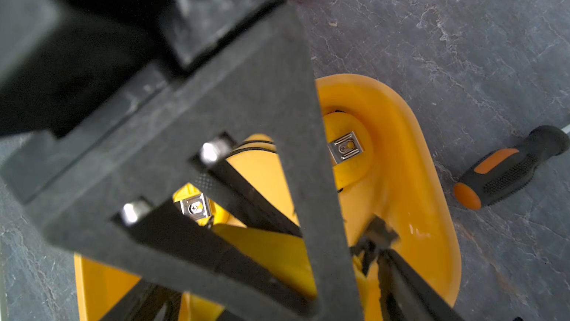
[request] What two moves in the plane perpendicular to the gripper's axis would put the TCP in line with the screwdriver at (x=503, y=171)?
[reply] Shift 0.175 m to the right and 0.025 m down.
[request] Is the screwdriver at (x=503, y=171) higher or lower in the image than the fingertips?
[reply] In the image, the screwdriver at (x=503, y=171) appears higher than the fingertips.
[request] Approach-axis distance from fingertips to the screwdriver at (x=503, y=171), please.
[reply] About 0.099 m, forward only.
